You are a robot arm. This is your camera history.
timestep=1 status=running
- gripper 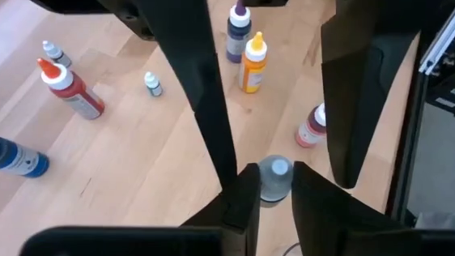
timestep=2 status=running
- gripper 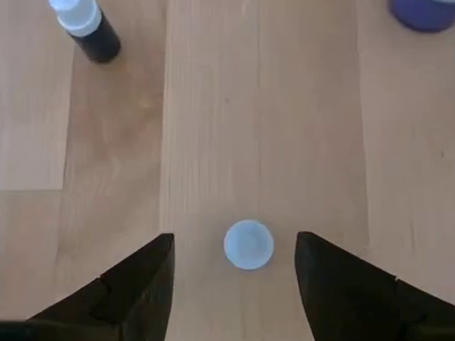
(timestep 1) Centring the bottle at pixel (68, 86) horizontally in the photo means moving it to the right.
